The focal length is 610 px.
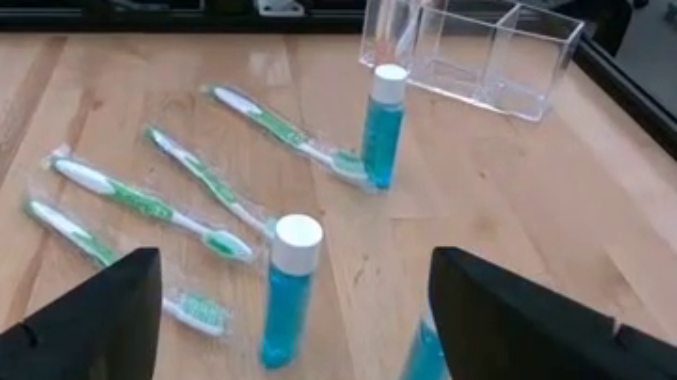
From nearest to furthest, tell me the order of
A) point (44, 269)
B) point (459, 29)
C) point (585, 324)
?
point (585, 324)
point (44, 269)
point (459, 29)

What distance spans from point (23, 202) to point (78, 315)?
0.382 metres

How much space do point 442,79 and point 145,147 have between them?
0.284 m

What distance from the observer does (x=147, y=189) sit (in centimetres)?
43.1

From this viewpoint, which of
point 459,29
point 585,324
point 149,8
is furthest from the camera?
point 149,8

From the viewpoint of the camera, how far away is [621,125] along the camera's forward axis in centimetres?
58.1

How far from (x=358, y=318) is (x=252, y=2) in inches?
16.42

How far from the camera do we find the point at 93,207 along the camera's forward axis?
1.338 feet

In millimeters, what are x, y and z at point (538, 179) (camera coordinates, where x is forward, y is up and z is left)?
(500, 9, -152)

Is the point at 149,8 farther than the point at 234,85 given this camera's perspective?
Yes

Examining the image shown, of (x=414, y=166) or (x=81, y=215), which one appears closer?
(x=81, y=215)

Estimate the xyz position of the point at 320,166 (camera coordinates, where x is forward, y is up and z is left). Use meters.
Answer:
(0.479, 0.019, 0.016)

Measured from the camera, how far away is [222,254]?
0.385 meters

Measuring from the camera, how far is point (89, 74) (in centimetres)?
55.2

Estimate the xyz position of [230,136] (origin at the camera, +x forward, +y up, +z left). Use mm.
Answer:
(496, 45, 91)

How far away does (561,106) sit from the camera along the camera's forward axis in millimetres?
598

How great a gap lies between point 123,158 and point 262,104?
0.466ft

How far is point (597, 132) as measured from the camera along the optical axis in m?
0.568

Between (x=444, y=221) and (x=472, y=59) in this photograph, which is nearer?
(x=444, y=221)

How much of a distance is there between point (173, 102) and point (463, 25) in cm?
26.5

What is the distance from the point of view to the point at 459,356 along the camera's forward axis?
0.100 m

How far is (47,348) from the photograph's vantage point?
0.207 ft

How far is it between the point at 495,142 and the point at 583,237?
0.119 metres
